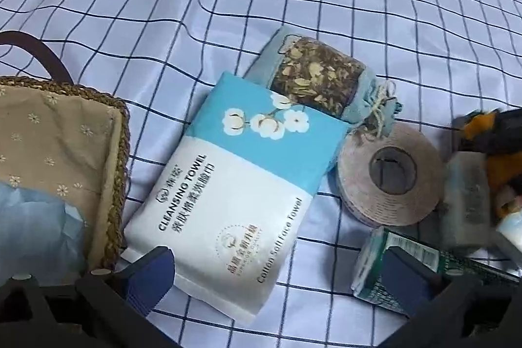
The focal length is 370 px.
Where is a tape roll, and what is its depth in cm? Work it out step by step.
Location: (391, 173)
Edge pixels: (381, 137), (403, 225)
Size in the image = √((403 - 381)² + (225 - 137)²) = 91 px
Actual size ≈ 7.3 cm
Depth = focal length × actual size / size in the image = 370 × 7.3 / 91 = 29.7 cm
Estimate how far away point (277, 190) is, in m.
0.227
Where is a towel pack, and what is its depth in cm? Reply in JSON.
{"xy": [237, 200], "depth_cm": 22.1}
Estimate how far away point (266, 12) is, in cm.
33.0
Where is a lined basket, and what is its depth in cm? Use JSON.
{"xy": [4, 122], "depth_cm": 19.8}
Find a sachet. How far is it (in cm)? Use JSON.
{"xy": [316, 78], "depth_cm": 28.1}
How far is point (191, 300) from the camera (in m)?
0.243
